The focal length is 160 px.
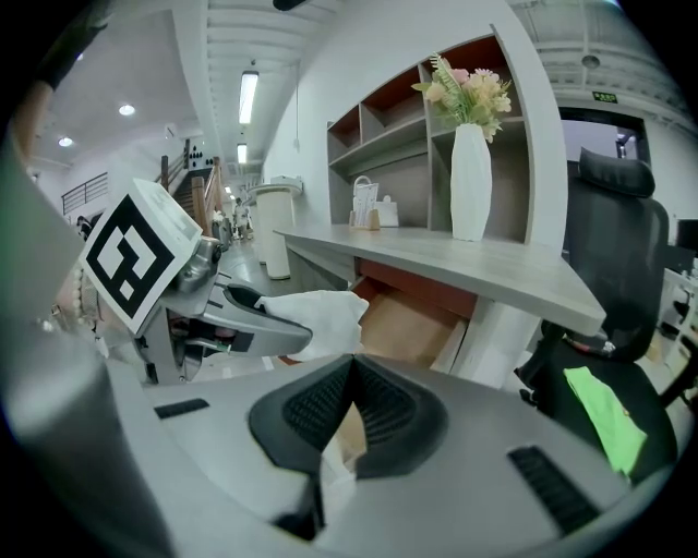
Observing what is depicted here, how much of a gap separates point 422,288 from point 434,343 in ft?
0.275

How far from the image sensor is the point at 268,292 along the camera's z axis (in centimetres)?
111.2

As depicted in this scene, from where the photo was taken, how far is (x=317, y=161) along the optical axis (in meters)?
1.149

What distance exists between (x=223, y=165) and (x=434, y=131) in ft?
18.143

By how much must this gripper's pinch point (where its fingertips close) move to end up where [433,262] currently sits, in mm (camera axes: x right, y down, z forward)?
(72, -63, 24)

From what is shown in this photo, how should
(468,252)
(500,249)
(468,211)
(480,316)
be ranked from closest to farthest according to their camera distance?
1. (480,316)
2. (468,252)
3. (500,249)
4. (468,211)

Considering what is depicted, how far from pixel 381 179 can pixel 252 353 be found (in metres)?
0.791

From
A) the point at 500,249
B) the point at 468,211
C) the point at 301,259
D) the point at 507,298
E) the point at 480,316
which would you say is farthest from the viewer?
the point at 301,259

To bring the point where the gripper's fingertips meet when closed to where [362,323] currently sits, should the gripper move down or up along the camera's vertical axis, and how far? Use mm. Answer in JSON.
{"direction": "down", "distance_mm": 35}

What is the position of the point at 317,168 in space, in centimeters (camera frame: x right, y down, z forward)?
(-30.3, -84.6, 116.9)

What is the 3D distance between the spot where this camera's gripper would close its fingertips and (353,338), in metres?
0.052

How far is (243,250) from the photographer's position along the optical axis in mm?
2995

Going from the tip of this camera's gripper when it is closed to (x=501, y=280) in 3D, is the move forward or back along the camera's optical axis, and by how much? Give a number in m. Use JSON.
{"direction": "back", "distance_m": 0.020}

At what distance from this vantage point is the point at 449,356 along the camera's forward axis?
142 mm

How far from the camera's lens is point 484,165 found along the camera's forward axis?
19.9 centimetres

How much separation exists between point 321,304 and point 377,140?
0.635 metres

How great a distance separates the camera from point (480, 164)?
201mm

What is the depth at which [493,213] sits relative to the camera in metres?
0.370

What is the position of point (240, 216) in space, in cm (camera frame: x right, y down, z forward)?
(-340.1, -169.9, 412.6)

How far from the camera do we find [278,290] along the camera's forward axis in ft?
3.742

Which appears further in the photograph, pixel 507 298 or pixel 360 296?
pixel 360 296

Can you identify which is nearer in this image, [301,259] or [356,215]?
[356,215]

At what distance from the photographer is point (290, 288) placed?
3.844ft

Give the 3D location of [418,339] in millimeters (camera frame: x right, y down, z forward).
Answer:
(90, 95, 220)

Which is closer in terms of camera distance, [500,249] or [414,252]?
[414,252]

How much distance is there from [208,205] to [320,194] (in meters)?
2.598

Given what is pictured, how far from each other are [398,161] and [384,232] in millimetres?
424
